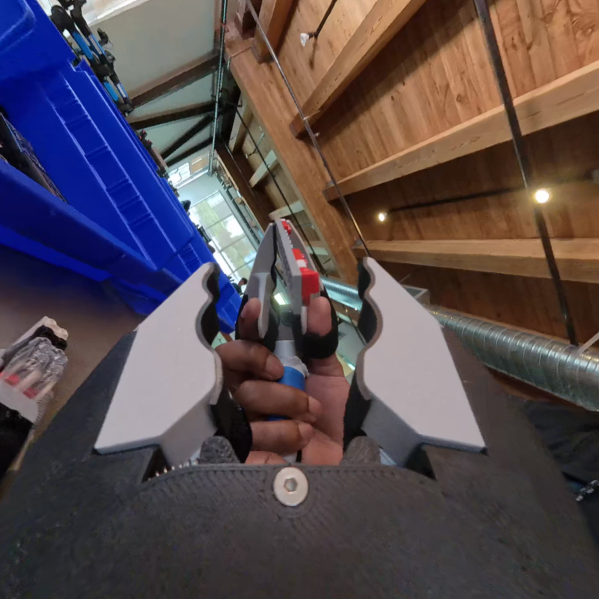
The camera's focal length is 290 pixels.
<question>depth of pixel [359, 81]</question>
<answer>Approx. 3.37 meters</answer>
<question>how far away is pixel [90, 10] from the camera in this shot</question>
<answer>Approx. 2.87 meters</answer>
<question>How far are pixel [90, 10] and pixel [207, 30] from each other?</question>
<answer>Approx. 1.72 meters</answer>
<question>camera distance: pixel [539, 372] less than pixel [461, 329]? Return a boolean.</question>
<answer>True</answer>
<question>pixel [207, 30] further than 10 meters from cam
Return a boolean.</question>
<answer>False</answer>
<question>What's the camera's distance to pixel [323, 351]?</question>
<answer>Approx. 0.22 meters</answer>
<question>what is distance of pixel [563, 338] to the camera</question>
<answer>Approx. 3.23 meters</answer>
